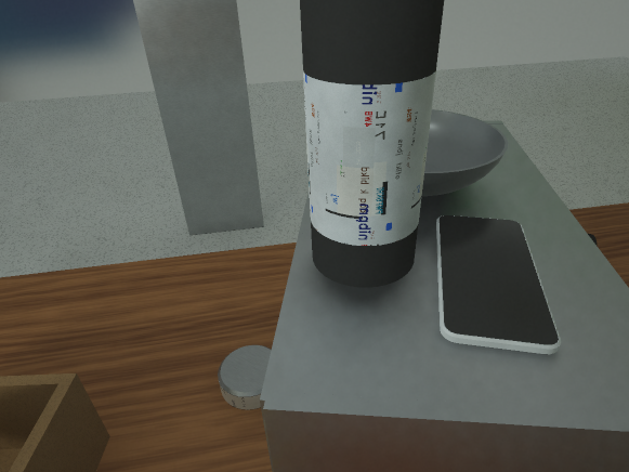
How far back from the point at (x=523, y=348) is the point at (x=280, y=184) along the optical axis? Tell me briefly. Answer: My estimate is 88.0 in.
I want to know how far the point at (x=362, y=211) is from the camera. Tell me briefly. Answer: About 11.8 in from the camera.
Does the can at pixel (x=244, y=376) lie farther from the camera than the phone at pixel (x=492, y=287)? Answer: yes
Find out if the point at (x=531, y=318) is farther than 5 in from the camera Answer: yes
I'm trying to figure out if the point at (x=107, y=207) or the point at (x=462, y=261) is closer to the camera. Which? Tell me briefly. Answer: The point at (x=462, y=261), it seems.
